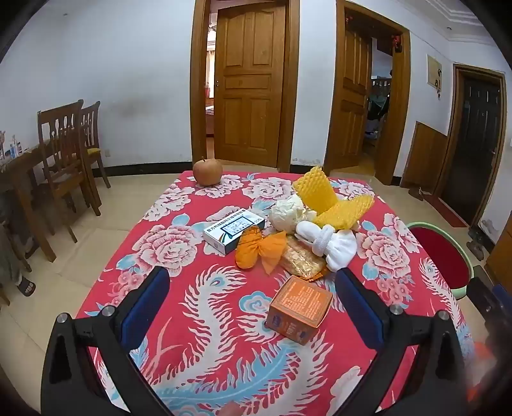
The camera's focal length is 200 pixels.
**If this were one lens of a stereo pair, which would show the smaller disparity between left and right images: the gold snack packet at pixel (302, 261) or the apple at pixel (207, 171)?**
the apple

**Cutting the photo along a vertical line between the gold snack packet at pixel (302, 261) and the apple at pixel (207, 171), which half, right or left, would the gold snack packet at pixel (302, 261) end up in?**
right

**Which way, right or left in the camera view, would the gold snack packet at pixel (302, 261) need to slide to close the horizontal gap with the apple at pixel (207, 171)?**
left

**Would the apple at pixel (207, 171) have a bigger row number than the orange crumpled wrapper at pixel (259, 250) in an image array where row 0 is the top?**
no

